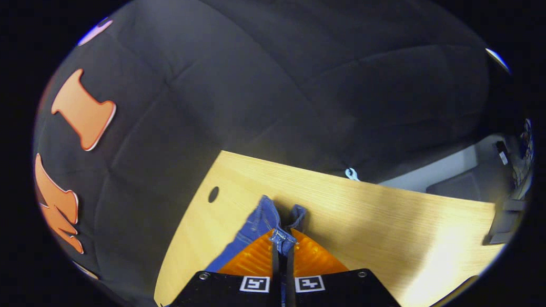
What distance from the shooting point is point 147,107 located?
14.90 inches

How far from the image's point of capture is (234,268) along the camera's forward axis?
77mm

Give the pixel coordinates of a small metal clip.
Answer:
(351, 174)

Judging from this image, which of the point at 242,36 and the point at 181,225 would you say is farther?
the point at 181,225

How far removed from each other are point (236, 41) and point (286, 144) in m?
0.428

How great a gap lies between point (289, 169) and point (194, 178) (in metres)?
0.398

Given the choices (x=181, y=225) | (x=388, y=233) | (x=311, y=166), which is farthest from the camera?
(x=311, y=166)

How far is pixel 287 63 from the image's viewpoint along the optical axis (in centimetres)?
37.3

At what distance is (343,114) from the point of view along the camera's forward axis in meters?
0.443

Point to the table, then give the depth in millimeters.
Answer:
(388,218), 112 millimeters

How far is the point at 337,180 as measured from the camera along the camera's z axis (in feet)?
0.584

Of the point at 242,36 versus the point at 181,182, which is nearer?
the point at 242,36

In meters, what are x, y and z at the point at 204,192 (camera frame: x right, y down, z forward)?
(-0.208, 0.133, 0.469)

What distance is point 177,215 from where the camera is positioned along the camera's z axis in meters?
0.481

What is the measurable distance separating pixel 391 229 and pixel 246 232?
0.617ft

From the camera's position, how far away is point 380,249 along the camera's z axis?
100mm

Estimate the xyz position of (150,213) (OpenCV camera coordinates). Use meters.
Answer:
(-0.408, 0.218, 0.410)

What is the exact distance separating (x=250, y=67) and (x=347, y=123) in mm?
334

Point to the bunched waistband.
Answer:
(270,218)

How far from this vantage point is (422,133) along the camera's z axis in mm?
354
